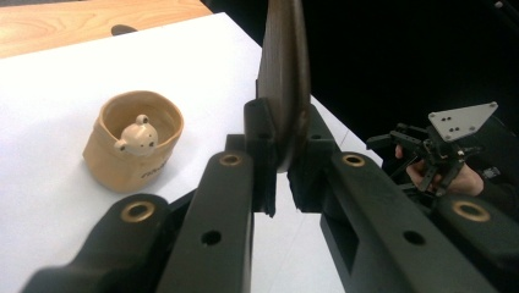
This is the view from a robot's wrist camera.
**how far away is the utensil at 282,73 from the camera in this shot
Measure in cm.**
8.0 centimetres

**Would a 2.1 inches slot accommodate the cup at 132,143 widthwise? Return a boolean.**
false

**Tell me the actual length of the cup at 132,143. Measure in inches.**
4.1 inches

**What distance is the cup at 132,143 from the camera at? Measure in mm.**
209 millimetres

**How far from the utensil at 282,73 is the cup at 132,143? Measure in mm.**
168 millimetres

